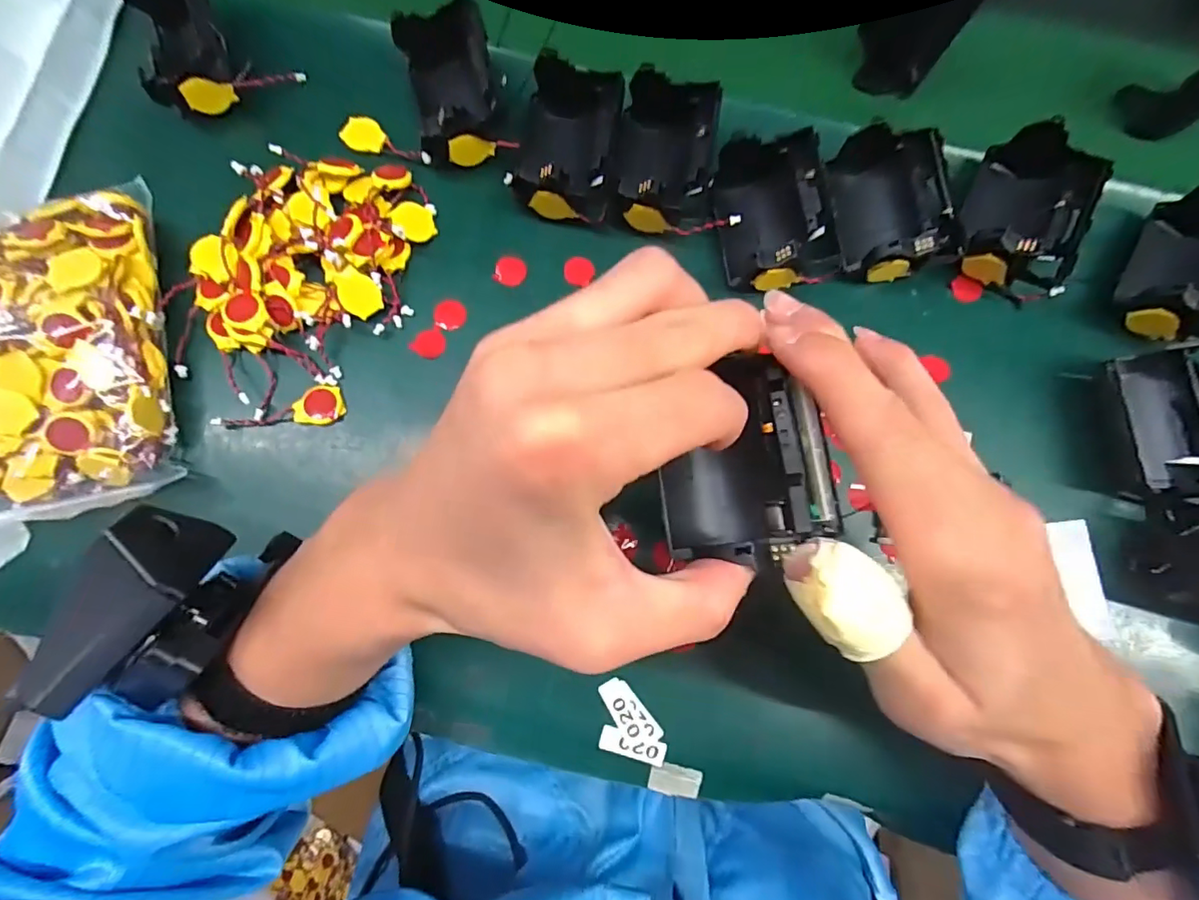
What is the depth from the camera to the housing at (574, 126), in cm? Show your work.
Edge pixels: (581, 68), (550, 220)
Physical size across the line of sight ≈ 8.1 cm
Size in pixels = √((581 − 550)² + (220 − 68)²) = 155 px
Focal length ≈ 530 px
Depth = focal length × physical size ÷ size in pixels = 530 × 8.1 ÷ 155 = 27.7 cm
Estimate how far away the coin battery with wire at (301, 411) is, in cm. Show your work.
Edge pixels: (218, 425), (338, 386)
Physical size across the line of sight ≈ 6.3 cm
Size in pixels = √((338 − 218)² + (425 − 386)²) = 126 px
Depth = focal length × physical size ÷ size in pixels = 530 × 6.3 ÷ 126 = 26.5 cm
